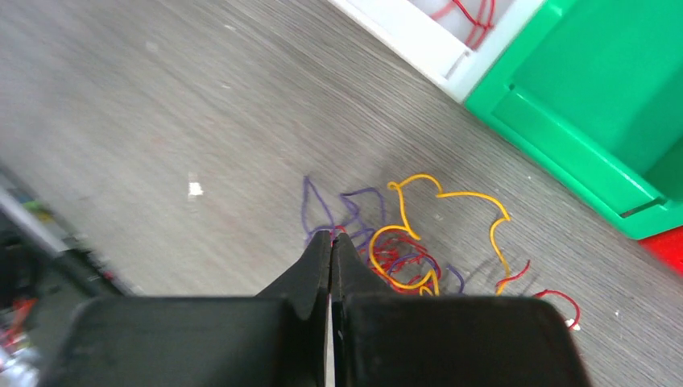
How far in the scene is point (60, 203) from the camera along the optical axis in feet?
0.979

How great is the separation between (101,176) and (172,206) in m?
0.073

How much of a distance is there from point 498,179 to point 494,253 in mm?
49

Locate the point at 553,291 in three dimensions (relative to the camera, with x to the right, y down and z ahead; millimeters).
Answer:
(140, 60, 223)

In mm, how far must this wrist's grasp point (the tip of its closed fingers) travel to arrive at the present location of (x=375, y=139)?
116

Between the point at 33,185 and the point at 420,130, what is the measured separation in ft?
1.092

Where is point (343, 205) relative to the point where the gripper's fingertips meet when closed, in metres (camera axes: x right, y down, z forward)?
(0.007, -0.012, 0.100)

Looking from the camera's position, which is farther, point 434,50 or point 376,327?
point 434,50

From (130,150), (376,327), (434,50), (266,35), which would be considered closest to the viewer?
(376,327)

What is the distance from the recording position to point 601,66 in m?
0.214

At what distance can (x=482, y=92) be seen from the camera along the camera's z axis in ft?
0.628

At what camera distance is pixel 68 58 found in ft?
0.966

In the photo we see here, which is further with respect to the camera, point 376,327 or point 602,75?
point 602,75

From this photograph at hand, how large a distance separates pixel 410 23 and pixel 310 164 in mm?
112

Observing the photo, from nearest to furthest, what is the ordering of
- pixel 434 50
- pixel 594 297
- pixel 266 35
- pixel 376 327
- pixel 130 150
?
pixel 376 327, pixel 434 50, pixel 594 297, pixel 266 35, pixel 130 150

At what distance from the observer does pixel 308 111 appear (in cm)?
25.3

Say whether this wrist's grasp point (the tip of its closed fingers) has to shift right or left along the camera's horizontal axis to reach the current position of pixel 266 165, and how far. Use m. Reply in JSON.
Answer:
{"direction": "left", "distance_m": 0.050}

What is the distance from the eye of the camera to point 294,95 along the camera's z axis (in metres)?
0.256

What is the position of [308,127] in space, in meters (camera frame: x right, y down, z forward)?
(-0.021, -0.051, 0.254)

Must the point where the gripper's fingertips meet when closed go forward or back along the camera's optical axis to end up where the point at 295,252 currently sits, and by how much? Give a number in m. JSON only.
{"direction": "forward", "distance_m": 0.108}

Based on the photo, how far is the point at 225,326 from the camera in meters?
0.032

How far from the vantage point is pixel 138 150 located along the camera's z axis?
28.2 cm

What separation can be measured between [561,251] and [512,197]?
4.6cm

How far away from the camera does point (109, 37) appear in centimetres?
28.6

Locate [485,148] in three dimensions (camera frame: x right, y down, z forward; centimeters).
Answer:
(9.8, -3.3, 23.0)

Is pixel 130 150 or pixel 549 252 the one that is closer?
pixel 549 252

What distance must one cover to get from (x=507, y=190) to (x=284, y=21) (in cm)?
19.8
